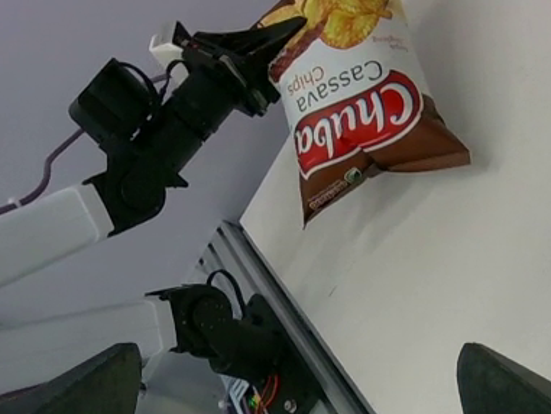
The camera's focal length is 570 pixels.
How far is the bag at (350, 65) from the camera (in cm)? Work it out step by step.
True span ≈ 12.7 cm
Edges: (280, 92), (412, 43)
Apparent span = √((412 − 280)² + (92 − 43)²) = 141 px
Distance from the camera = focal length × true span ÷ apparent span = 570 × 12.7 ÷ 141 = 51.3 cm
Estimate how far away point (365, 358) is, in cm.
53.5
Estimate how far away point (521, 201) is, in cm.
45.3
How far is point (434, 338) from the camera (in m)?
0.477
